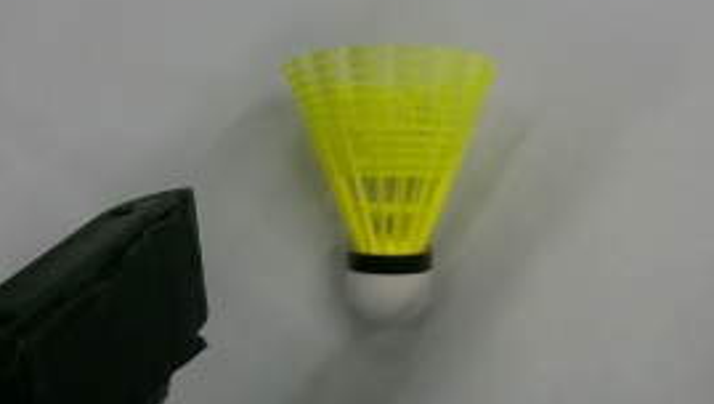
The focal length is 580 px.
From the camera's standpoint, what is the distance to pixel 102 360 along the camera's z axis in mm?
71

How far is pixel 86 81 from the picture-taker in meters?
0.210

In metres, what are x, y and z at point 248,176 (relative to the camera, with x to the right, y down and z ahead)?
(-0.036, -0.009, 0.202)

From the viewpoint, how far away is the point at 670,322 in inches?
7.40

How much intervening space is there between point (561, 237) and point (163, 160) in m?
0.139

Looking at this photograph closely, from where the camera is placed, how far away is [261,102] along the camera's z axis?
20.7 centimetres

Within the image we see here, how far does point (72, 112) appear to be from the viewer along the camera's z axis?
207 millimetres

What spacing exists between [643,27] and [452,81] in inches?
4.23

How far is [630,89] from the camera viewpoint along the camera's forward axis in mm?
206

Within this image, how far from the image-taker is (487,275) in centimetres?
19.3

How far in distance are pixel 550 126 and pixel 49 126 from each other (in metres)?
0.173

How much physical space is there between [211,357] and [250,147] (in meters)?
0.070

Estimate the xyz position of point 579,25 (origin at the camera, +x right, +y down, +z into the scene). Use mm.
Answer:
(86, -68, 212)

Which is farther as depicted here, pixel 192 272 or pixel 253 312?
pixel 253 312

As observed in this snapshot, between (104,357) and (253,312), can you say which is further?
(253,312)

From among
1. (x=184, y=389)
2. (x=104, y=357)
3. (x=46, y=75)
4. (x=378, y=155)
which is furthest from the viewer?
(x=46, y=75)

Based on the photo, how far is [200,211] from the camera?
19.9 centimetres
